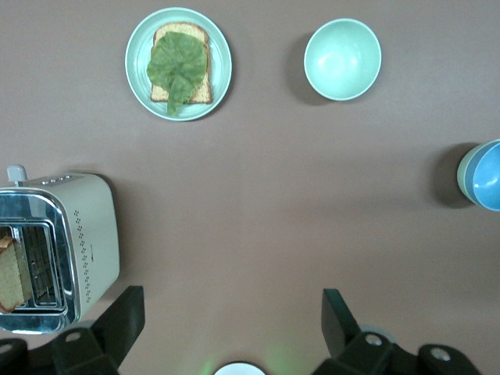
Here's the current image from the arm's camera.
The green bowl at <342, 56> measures 13.5 centimetres across.
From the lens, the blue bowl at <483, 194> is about 57.7 centimetres away.
